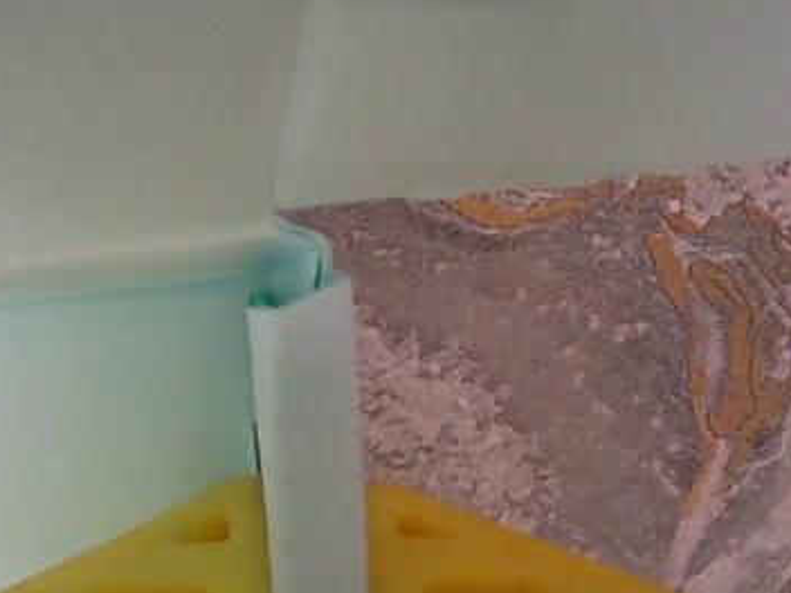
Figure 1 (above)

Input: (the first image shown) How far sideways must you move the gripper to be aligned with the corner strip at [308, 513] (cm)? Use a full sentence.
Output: In the left-right direction, the corner strip at [308, 513] is displaced from the claw by 0.2 cm left.
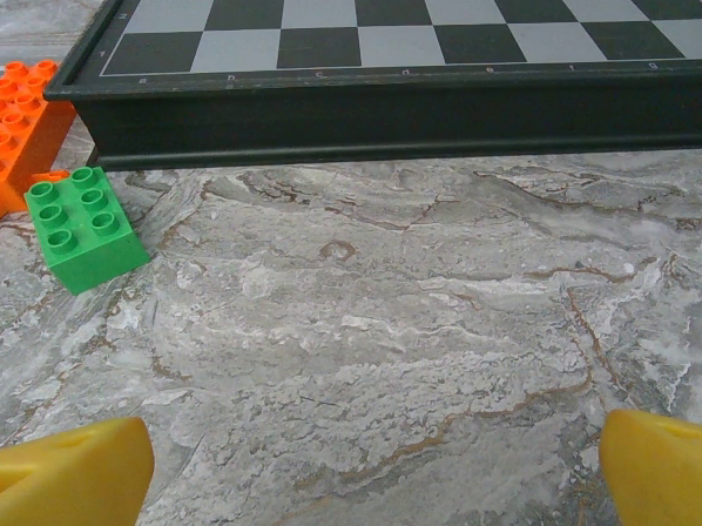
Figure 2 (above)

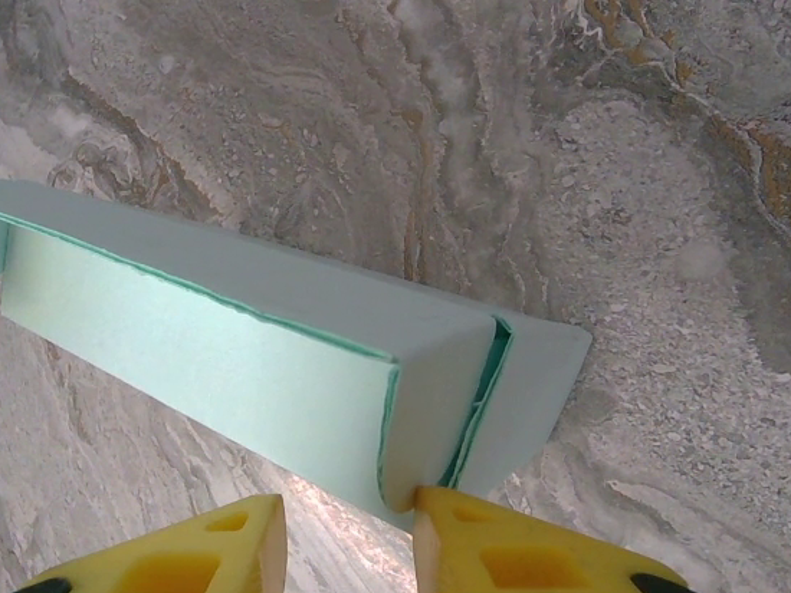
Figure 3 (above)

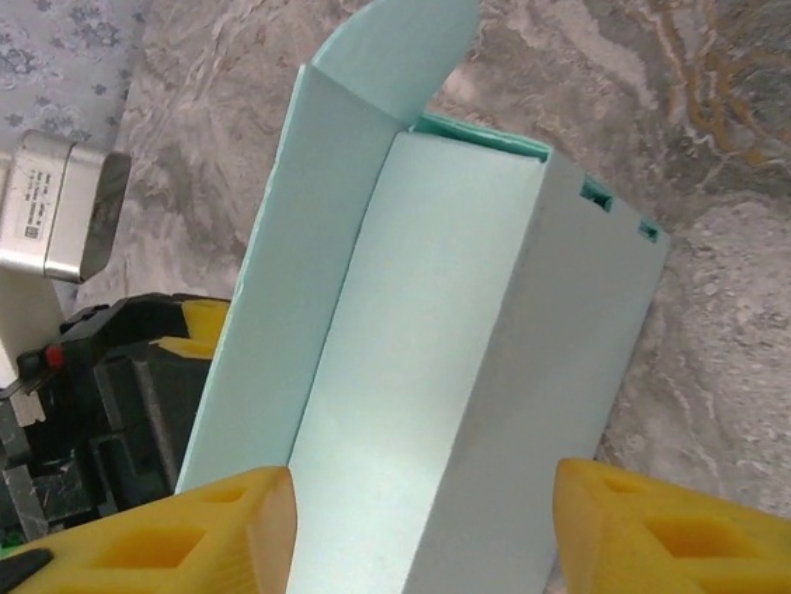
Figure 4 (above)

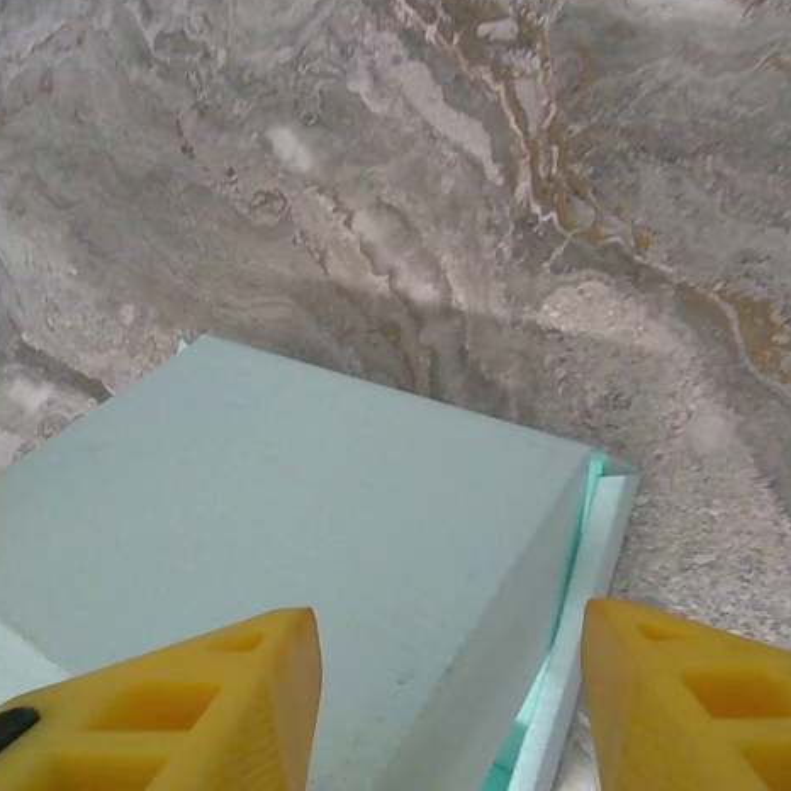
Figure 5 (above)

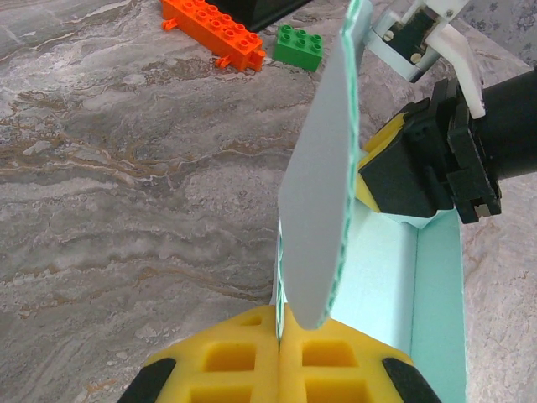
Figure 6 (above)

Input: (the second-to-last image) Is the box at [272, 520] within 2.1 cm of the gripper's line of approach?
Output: No
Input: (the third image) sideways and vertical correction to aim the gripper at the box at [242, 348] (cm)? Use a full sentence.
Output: To face the box at [242, 348] head-on, the hand should translate 2.0 cm left and 1.9 cm up.
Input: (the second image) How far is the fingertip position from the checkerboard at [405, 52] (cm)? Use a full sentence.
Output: The checkerboard at [405, 52] is located 19.0 cm from the end effector's fingertips.
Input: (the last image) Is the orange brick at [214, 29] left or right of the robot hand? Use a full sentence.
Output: Relative to the gripper, the orange brick at [214, 29] is on the left.
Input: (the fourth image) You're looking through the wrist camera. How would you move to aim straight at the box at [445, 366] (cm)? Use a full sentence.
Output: Aligning the claw with the box at [445, 366] in the gripper frame takes 0.5 cm right and 0.3 cm up.
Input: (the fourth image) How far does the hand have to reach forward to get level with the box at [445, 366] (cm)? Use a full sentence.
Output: For the fingertips to be even with the box at [445, 366], the arm must advance 3.4 cm.
